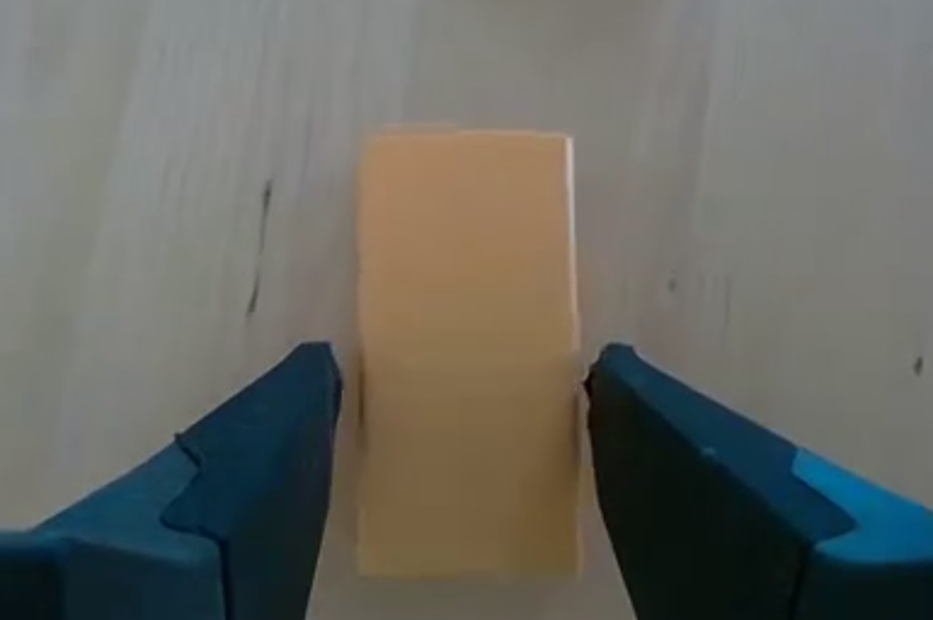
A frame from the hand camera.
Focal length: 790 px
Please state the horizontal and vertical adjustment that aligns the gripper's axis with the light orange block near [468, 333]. Right: 0.1 cm, then up: 0.9 cm
